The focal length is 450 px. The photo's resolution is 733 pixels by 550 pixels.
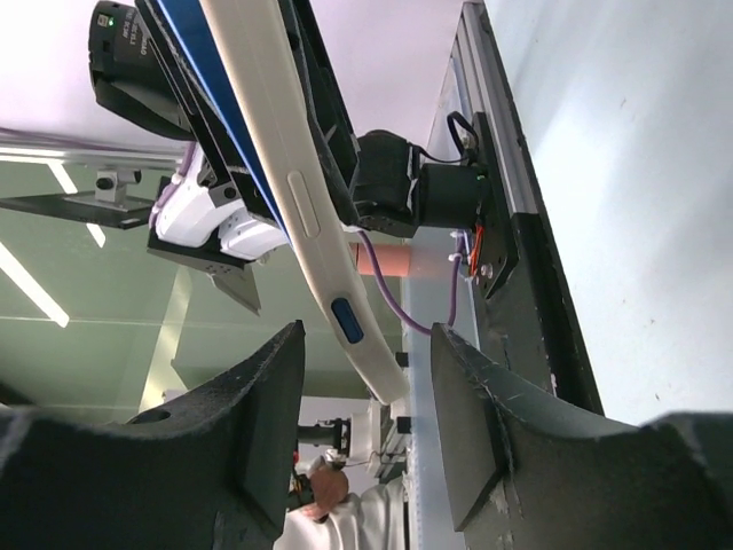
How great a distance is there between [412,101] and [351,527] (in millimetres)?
921

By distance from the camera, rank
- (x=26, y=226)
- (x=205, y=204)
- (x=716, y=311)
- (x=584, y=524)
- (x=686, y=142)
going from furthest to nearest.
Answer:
(x=26, y=226)
(x=205, y=204)
(x=686, y=142)
(x=716, y=311)
(x=584, y=524)

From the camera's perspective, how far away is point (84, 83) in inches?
27.28

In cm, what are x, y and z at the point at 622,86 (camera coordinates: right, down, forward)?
(13.7, -10.4, 24.1)

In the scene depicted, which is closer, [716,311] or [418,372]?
[716,311]

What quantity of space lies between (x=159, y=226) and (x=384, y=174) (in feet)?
0.919

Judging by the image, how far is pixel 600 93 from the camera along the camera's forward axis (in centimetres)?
26.2

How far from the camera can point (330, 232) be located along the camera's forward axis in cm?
10.4

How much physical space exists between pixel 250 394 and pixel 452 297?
449mm

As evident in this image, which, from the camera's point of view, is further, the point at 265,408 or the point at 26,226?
the point at 26,226

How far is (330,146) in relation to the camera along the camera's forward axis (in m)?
0.217

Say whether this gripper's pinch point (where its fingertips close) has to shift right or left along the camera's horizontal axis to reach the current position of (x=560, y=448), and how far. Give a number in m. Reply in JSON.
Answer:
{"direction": "right", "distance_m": 0.020}

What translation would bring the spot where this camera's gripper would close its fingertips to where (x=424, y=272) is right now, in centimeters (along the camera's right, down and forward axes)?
(9.0, -2.7, 61.0)

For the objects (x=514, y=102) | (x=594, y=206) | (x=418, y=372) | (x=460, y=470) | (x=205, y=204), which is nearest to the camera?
(x=460, y=470)

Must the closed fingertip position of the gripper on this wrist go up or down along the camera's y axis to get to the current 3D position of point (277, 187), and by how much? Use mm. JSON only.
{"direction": "up", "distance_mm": 36}

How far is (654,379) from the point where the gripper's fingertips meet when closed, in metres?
0.146

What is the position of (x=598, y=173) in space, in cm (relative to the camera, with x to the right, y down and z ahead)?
(13.3, -6.1, 26.0)

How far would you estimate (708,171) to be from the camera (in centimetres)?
18.0

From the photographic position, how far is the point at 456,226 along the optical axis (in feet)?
1.434

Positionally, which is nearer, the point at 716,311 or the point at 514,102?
the point at 716,311

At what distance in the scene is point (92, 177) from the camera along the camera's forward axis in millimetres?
833

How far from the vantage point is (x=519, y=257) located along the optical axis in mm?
360

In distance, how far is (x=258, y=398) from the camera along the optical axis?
0.086 meters

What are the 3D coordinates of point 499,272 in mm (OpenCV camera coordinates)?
(108, -5, 378)

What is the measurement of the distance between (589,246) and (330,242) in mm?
212

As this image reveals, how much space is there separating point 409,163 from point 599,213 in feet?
0.640

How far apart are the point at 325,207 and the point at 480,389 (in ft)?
0.165
